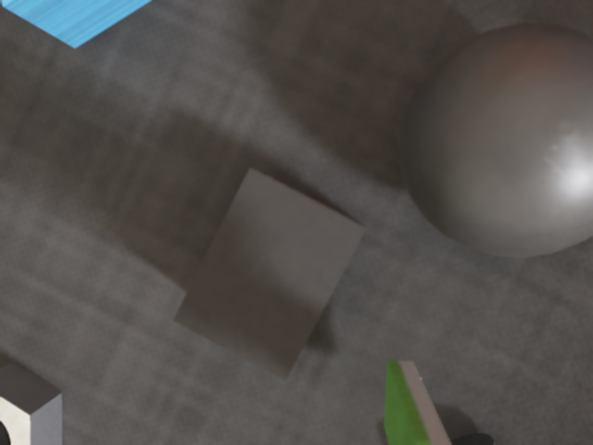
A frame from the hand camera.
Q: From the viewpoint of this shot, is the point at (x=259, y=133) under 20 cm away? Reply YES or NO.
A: YES.
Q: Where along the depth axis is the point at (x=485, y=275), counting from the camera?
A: From the lens, the point at (x=485, y=275) is about 11.7 cm away.
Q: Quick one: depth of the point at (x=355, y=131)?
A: From the lens, the point at (x=355, y=131) is about 11.8 cm away.
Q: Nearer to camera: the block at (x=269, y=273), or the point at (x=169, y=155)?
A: Comparing the block at (x=269, y=273) with the point at (x=169, y=155), the nearer to the camera is the block at (x=269, y=273).
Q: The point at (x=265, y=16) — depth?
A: The point at (x=265, y=16) has a depth from the camera of 11.8 cm.
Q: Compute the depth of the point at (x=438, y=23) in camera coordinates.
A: From the lens, the point at (x=438, y=23) is about 11.5 cm away.
